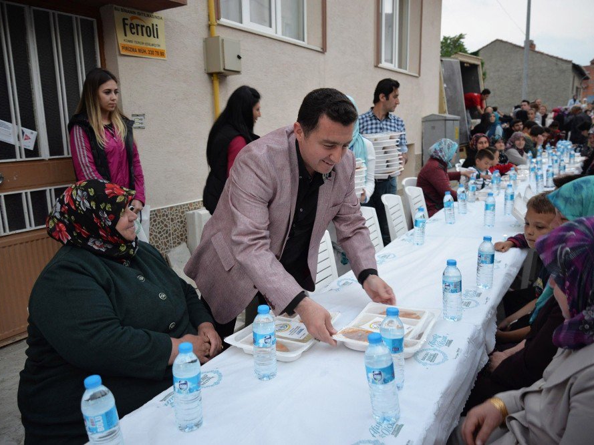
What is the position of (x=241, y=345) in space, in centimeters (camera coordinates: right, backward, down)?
(-22, -175, 48)

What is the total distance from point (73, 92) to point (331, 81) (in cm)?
409

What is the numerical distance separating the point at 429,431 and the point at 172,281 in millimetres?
1343

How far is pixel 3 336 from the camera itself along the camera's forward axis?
336cm

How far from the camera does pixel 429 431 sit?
1301mm

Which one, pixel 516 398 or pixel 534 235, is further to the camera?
pixel 534 235

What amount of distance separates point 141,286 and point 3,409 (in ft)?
5.26

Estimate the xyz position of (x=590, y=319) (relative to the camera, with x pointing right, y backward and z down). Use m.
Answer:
(0.83, -1.25, 0.28)

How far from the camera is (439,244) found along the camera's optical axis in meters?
3.41

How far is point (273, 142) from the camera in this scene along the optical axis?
199cm

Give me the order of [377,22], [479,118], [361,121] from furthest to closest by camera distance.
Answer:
1. [479,118]
2. [377,22]
3. [361,121]

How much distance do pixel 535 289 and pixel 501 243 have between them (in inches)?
17.2

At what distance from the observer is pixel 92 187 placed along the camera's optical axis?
5.90ft

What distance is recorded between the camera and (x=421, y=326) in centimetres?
180

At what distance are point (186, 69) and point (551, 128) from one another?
12.3 meters

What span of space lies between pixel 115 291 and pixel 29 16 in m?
2.69

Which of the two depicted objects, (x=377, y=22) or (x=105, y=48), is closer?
(x=105, y=48)

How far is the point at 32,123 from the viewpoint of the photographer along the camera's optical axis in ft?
11.3

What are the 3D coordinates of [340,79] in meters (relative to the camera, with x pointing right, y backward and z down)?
(0.69, -7.06, -2.28)

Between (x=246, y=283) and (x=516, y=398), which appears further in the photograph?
(x=246, y=283)

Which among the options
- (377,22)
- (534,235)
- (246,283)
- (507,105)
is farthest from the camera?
(507,105)

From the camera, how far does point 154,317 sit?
188 cm

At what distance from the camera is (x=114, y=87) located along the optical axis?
339 centimetres
